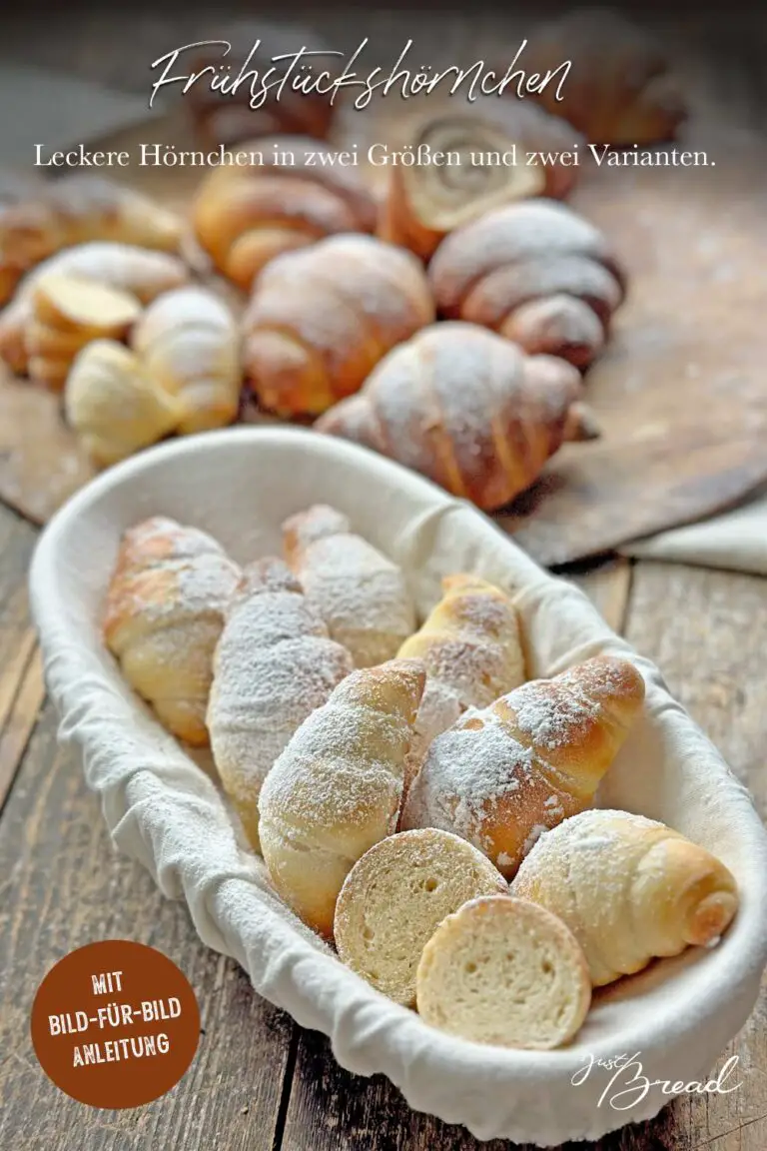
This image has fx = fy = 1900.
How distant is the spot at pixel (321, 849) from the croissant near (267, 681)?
around 7.0 centimetres
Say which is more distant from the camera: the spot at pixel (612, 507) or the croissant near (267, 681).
the spot at pixel (612, 507)
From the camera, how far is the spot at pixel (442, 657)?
around 56.8 centimetres
